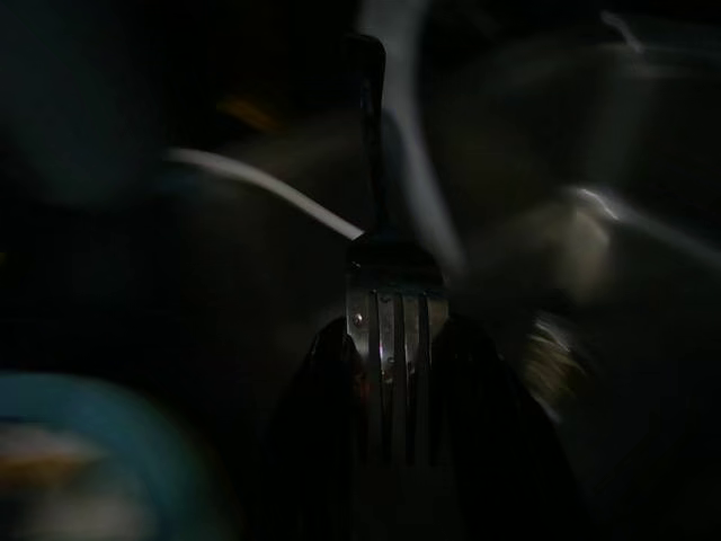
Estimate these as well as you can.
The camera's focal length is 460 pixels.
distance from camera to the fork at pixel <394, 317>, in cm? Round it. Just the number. 10
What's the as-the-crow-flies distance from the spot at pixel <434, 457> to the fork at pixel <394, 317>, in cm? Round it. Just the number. 3
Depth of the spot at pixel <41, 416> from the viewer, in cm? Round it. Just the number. 16
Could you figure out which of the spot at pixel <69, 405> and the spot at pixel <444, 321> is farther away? spot at pixel <69, 405>
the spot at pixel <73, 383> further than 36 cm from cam nope
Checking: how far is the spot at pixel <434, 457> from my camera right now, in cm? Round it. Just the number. 9
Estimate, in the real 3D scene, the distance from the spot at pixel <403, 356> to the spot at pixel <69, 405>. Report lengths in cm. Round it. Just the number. 13
